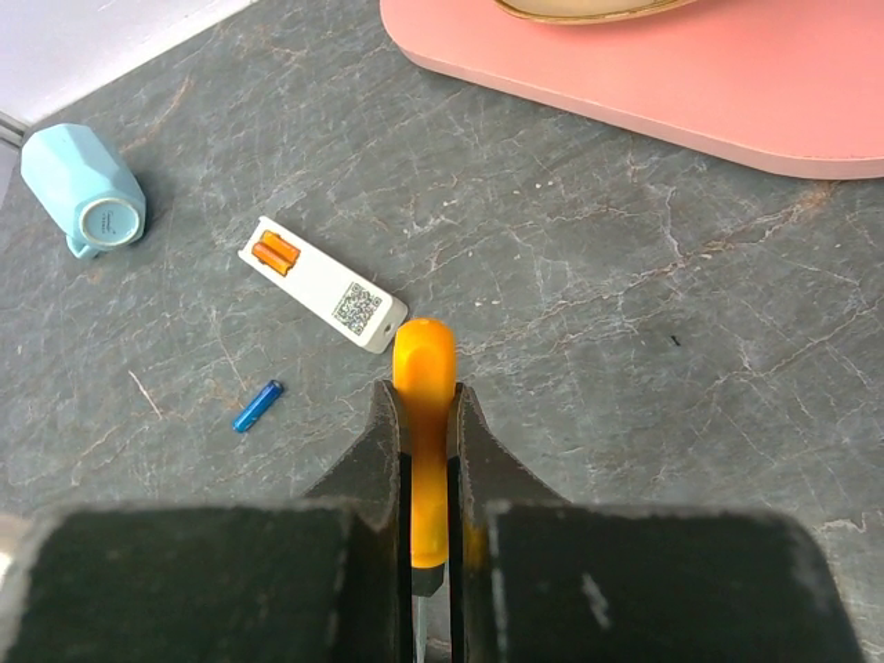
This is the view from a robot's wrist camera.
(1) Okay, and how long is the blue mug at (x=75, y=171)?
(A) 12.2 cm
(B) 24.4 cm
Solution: (A)
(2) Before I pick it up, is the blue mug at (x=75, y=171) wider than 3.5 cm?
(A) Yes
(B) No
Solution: (A)
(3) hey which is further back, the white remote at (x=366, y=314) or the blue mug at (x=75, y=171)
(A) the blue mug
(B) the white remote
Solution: (A)
